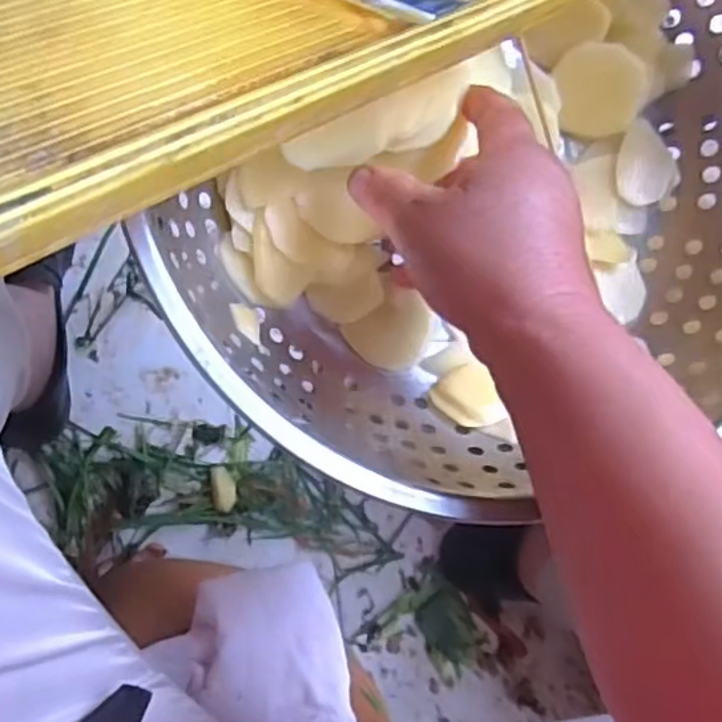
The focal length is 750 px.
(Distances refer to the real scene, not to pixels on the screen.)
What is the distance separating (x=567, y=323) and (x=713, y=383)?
5.07 inches

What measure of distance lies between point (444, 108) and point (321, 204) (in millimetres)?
72

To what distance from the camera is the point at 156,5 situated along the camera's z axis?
19.8 cm

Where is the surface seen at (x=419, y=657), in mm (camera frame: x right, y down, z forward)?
(54, 292, 743)

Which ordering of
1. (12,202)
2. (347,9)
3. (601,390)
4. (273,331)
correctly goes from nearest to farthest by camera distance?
(12,202), (347,9), (601,390), (273,331)

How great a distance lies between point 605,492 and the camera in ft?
0.879

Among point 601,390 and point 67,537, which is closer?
point 601,390

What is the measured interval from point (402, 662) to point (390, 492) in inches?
19.19

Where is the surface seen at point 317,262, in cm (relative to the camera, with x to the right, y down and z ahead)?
(-2.4, -5.0, 38.5)

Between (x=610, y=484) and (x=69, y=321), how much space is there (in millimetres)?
507

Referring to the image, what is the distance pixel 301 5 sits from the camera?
8.99 inches

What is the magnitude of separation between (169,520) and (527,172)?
18.66 inches

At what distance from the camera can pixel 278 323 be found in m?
0.379

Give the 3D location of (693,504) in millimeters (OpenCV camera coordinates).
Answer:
(103, 46, 255)

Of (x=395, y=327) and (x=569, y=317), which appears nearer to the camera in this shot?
(x=569, y=317)

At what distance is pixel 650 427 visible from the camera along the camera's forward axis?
26.8cm

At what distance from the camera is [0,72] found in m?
0.166

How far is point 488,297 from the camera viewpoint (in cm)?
29.4

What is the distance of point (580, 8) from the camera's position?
0.421 meters

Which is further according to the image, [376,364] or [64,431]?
[64,431]

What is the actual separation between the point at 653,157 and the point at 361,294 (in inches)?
6.76

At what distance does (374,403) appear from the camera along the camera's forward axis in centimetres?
38.5

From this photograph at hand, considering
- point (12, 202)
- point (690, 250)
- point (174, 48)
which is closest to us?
point (12, 202)
